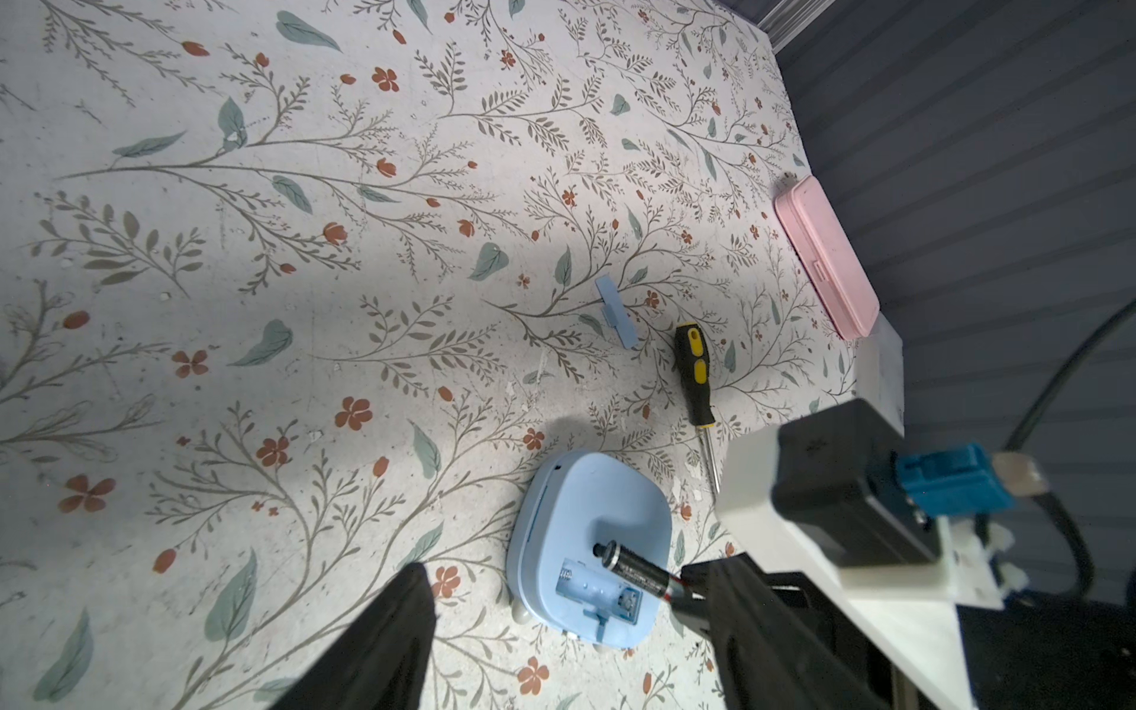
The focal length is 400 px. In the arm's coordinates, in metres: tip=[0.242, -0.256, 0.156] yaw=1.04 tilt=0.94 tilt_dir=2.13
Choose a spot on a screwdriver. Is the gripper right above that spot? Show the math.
Screwdriver: pixel (692, 356)
Going straight down, the gripper lands at: (422, 536)
Error right in the image ~ 0.197 m
Error up in the image ~ 0.121 m
Image right, in the arm's axes = (cos(yaw), sin(yaw)) = (cos(1.04), sin(1.04)) = (0.506, 0.862)
Image up, in the arm's axes = (-sin(yaw), cos(yaw)) = (-0.862, 0.506)
Move = error right * image right + error up * image up = 0.197 * (0.506, 0.862) + 0.121 * (-0.862, 0.506) = (-0.005, 0.231) m
New position = tip + move = (0.242, -0.256) + (-0.005, 0.231) = (0.237, -0.025) m
Distance to move = sqrt((-0.005)**2 + 0.231**2) = 0.231 m
Lined up (within 0.02 m)? 0.231 >= 0.02, so no
